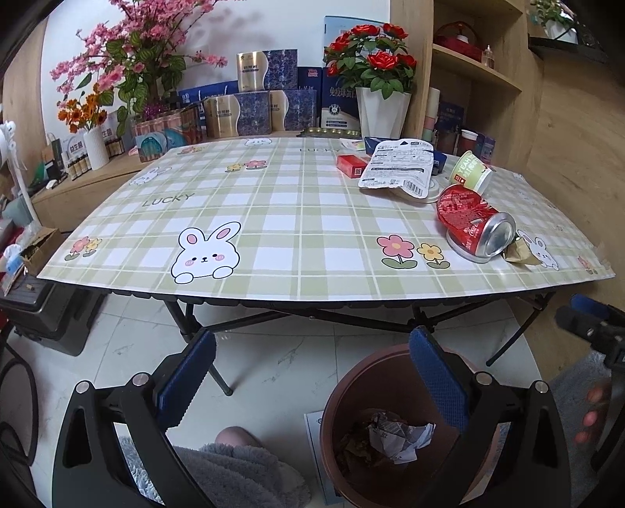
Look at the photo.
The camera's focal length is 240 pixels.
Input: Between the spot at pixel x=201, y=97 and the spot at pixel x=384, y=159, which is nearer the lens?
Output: The spot at pixel x=384, y=159.
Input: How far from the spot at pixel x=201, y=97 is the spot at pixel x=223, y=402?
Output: I'd say 1.073 m.
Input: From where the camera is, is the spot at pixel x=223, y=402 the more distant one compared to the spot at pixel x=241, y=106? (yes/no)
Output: No
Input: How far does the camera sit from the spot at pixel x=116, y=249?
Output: Close to 0.227 m.
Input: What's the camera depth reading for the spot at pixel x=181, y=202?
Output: Depth: 0.312 m.
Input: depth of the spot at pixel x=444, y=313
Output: Approximately 0.377 m.
